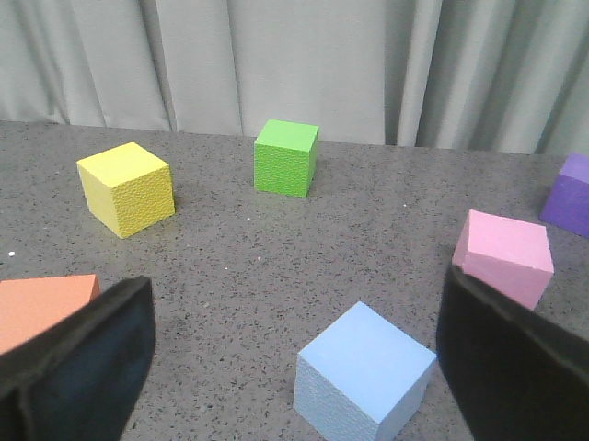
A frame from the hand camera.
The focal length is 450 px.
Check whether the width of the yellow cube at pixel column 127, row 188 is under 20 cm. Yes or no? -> Yes.
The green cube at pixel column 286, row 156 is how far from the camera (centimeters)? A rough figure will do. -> Somewhere near 48 cm.
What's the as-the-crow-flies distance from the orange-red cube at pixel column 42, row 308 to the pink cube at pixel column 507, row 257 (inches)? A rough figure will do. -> That's roughly 13 in.
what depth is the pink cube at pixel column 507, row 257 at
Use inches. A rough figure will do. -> The pink cube at pixel column 507, row 257 sits about 14 in away.
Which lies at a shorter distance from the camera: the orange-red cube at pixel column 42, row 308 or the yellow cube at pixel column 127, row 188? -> It looks like the orange-red cube is nearer.
